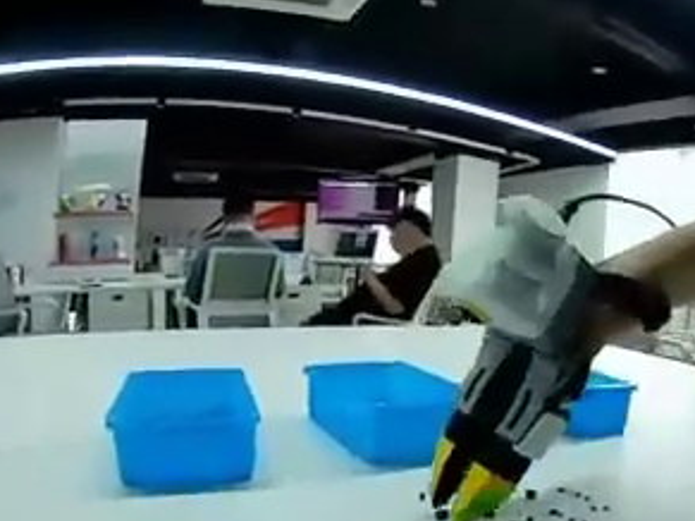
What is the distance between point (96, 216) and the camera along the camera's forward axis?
12.195 ft

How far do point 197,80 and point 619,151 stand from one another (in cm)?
414.0

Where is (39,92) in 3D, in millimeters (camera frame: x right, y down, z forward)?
(-3072, -1803, 4128)

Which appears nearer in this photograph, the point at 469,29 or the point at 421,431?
the point at 421,431

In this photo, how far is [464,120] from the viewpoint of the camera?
482.9 centimetres

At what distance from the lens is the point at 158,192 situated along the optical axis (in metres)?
5.033

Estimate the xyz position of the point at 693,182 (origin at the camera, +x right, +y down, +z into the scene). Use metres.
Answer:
(3.211, -0.906, 3.956)

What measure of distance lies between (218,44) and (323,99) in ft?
4.672

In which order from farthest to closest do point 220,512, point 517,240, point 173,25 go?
point 173,25
point 220,512
point 517,240

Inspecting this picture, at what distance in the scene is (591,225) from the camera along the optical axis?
467.2cm

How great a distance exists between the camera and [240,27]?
3.203 metres

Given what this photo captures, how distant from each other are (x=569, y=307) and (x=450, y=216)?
196.09 inches

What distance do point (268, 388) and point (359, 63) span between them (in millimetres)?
3598

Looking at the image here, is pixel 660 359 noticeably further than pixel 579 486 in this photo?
Yes

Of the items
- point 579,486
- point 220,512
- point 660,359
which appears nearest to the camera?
point 220,512

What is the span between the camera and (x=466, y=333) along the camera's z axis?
4.000ft

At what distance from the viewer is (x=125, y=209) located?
3.813 m

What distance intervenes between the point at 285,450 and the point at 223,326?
2454 millimetres

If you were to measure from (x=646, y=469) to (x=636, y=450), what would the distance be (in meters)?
0.058

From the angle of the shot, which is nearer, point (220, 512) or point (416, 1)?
point (220, 512)

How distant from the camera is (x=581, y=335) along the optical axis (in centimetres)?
26.1

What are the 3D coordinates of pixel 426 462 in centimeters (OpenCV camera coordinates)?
(6.5, 17.1, 40.0)

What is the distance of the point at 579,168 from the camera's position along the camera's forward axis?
15.905ft
